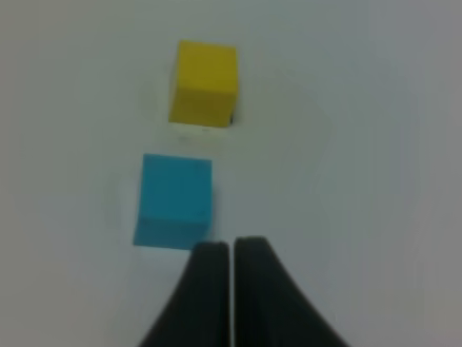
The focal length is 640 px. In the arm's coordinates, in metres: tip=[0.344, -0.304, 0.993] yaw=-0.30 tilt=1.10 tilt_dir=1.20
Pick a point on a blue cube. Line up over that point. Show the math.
Blue cube: at (176, 198)
Spot straight below the gripper: below the image
Gap right in the image ~ 0.017 m
Gap up in the image ~ 0.137 m
Image right, in the arm's axes = (cos(yaw), sin(yaw)) = (cos(-0.30), sin(-0.30)) = (0.955, -0.296)
Image up, in the arm's axes = (-sin(yaw), cos(yaw)) = (0.296, 0.955)
Move = gap right * image right + gap up * image up = 0.017 * (0.955, -0.296) + 0.137 * (0.296, 0.955) = (0.057, 0.126) m
Target = tip + move = (0.344, -0.304) + (0.057, 0.126) = (0.401, -0.178) m
Length of the move = sqrt(0.057**2 + 0.126**2) = 0.138 m
Lined up before moving (within 0.02 m)? 0.138 >= 0.02, so no
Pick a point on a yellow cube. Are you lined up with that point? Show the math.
Yellow cube: at (204, 82)
Spot straight below the gripper: below the image
Gap right in the image ~ 0.033 m
Gap up in the image ~ 0.221 m
Image right, in the arm's axes = (cos(yaw), sin(yaw)) = (cos(-0.30), sin(-0.30)) = (0.955, -0.296)
Image up, in the arm's axes = (-sin(yaw), cos(yaw)) = (0.296, 0.955)
Move = gap right * image right + gap up * image up = 0.033 * (0.955, -0.296) + 0.221 * (0.296, 0.955) = (0.097, 0.201) m
Target = tip + move = (0.344, -0.304) + (0.097, 0.201) = (0.441, -0.103) m
Length of the move = sqrt(0.097**2 + 0.201**2) = 0.223 m
Lined up (within 0.02 m)? 0.223 >= 0.02, so no
